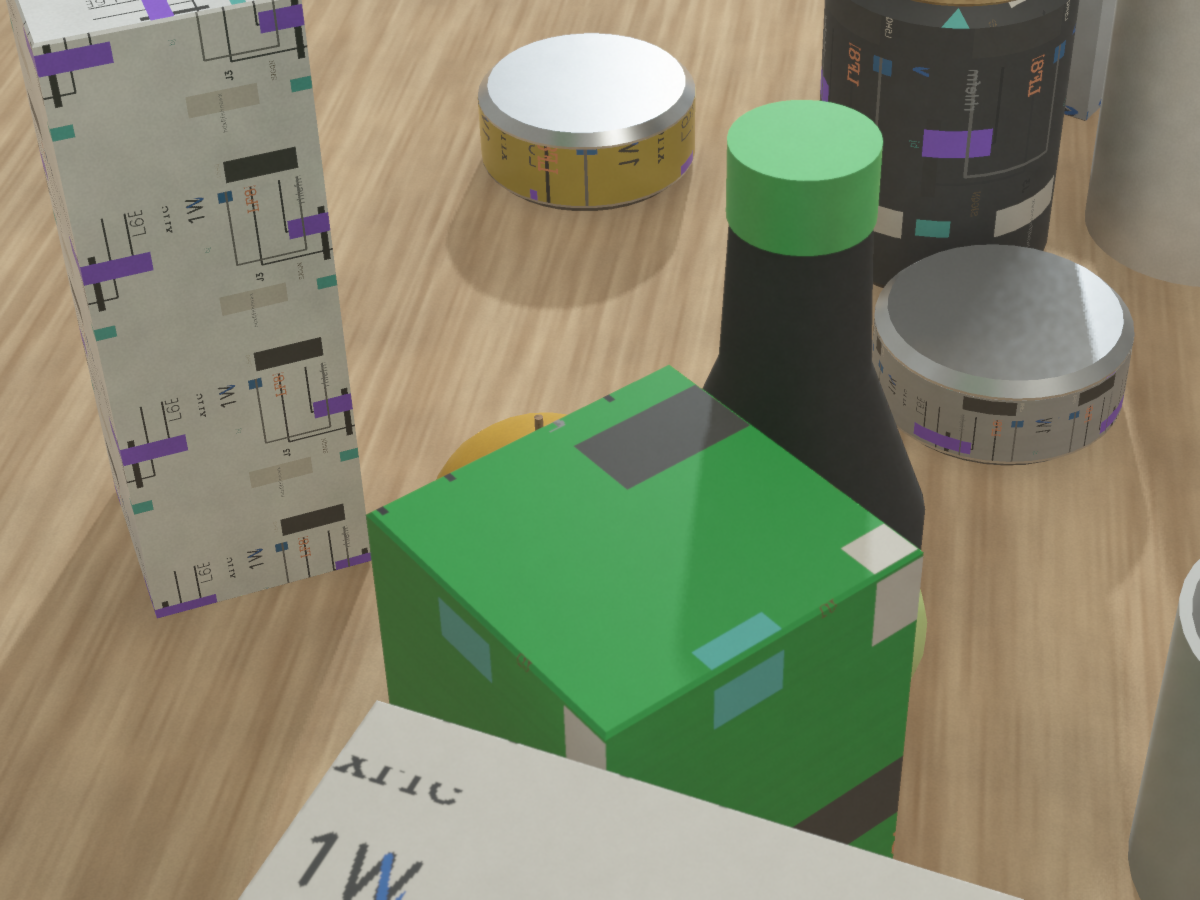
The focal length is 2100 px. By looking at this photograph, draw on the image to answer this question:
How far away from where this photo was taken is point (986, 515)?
668 mm

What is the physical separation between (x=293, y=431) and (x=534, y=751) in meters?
0.32

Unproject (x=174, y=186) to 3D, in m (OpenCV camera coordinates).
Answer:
(-0.112, -0.069, 0.553)

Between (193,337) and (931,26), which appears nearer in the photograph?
(193,337)

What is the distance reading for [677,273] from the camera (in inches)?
30.53

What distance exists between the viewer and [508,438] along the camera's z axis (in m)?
0.60

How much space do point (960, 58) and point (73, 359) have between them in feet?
1.06

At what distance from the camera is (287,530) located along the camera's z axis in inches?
25.07

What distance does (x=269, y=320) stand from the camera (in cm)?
58.9

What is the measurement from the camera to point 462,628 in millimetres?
362

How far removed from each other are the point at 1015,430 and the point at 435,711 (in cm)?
33.1

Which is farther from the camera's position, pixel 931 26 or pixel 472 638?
pixel 931 26

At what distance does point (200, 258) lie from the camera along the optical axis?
1.865 feet

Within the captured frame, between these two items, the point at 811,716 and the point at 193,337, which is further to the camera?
the point at 193,337

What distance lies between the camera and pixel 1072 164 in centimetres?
82.7

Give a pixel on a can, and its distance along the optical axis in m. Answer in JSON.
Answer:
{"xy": [587, 122], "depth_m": 0.793}

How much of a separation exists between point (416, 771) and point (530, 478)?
8.6 cm

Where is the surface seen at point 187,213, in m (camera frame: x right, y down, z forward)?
(-0.110, -0.063, 0.559)
